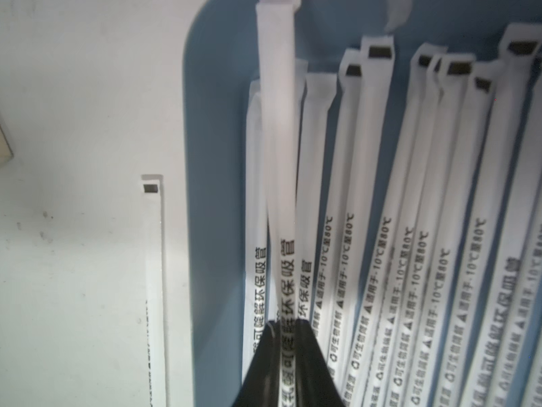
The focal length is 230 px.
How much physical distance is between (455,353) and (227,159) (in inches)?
5.69

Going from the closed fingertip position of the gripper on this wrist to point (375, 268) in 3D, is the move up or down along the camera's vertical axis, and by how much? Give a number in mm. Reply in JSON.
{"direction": "up", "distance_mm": 20}

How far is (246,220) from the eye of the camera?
0.427 ft

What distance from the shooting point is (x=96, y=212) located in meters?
0.154

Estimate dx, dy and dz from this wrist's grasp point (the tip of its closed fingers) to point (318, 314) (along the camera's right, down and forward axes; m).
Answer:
(0.021, 0.005, 0.026)

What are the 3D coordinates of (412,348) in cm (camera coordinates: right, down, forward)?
(7.2, 6.9, 11.3)

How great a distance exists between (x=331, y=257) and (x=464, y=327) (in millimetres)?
70

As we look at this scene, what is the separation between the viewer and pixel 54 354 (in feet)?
0.585

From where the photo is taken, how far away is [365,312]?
115mm

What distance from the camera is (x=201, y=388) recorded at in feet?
0.383

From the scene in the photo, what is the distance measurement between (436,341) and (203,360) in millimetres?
116

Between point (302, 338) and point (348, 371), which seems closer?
point (302, 338)

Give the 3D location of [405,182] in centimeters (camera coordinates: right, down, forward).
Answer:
(6.4, -0.9, 10.5)

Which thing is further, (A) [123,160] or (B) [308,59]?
(A) [123,160]

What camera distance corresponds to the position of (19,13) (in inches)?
5.88

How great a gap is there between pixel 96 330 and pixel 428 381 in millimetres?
210

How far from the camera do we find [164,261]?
0.485 ft

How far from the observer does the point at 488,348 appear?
0.344 feet

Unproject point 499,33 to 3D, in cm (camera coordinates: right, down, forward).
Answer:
(9.5, -6.5, 9.0)

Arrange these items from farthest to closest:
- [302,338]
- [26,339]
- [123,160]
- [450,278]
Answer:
[26,339] > [123,160] > [450,278] > [302,338]

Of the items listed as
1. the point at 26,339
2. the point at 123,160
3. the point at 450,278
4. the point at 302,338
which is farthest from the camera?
the point at 26,339

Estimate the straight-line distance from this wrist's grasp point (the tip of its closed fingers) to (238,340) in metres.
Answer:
0.057

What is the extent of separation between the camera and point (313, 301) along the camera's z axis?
0.406ft

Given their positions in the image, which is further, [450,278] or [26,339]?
[26,339]

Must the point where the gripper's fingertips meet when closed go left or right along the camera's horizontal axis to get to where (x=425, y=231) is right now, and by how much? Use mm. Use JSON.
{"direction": "right", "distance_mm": 68}

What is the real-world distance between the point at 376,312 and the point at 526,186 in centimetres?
8.5

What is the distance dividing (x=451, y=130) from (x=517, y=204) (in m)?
0.042
